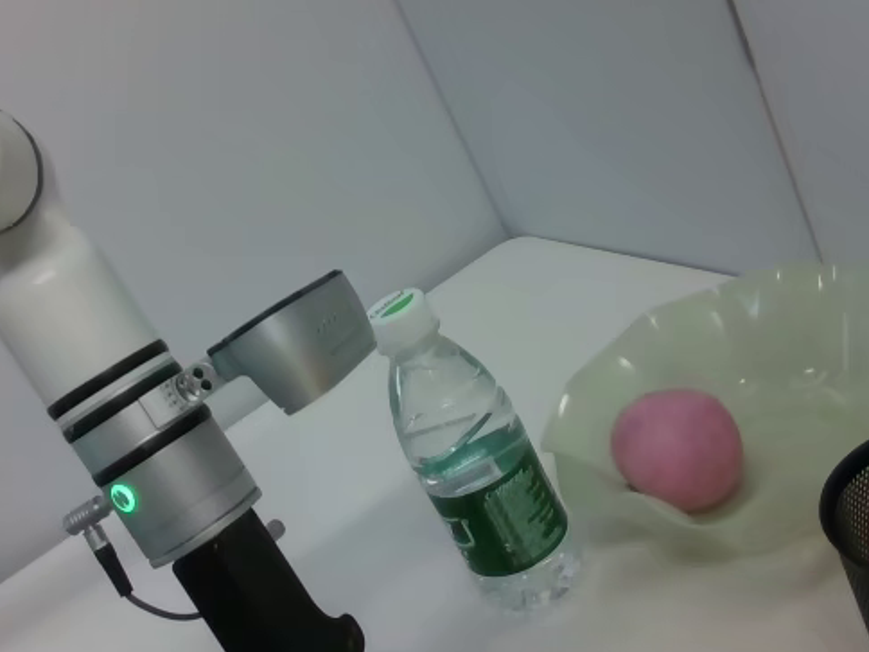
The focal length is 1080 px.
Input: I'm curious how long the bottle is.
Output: roughly 0.179 metres
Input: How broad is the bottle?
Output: roughly 0.057 metres
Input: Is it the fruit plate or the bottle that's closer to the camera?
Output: the bottle
